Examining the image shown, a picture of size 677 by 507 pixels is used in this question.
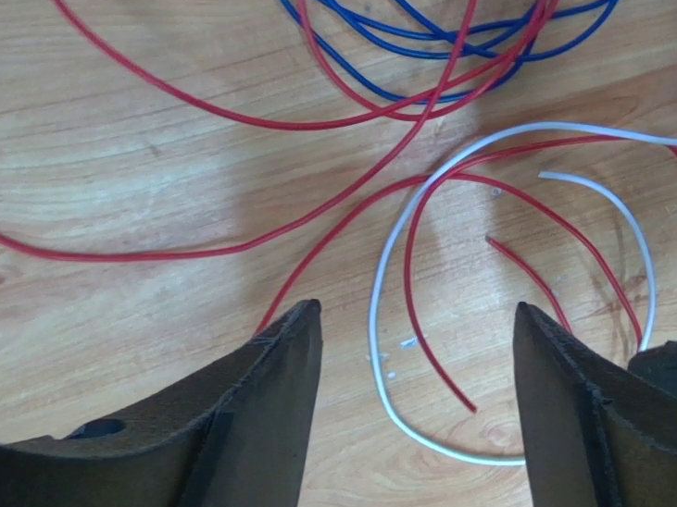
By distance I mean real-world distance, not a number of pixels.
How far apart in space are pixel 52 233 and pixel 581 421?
14.9 centimetres

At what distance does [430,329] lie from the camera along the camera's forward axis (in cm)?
19.1

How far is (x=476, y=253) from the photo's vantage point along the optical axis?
0.186 meters

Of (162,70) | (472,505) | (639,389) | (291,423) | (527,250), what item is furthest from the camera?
(472,505)

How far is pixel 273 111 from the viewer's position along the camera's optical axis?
17.1 centimetres

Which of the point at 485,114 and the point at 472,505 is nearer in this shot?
the point at 485,114

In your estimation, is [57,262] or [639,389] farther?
[57,262]

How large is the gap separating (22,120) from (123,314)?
0.058 metres

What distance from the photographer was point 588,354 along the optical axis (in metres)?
0.105

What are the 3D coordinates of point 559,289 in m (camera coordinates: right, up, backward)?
(0.073, -0.012, -0.191)

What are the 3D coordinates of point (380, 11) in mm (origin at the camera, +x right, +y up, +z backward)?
(12, 67, -165)

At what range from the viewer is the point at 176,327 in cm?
18.6

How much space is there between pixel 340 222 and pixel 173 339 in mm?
61

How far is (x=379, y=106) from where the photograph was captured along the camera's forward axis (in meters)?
0.172

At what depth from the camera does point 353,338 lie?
0.625 ft

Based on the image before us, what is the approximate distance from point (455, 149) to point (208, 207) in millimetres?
73

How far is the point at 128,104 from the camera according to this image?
16.8 centimetres

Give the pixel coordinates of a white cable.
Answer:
(373, 334)
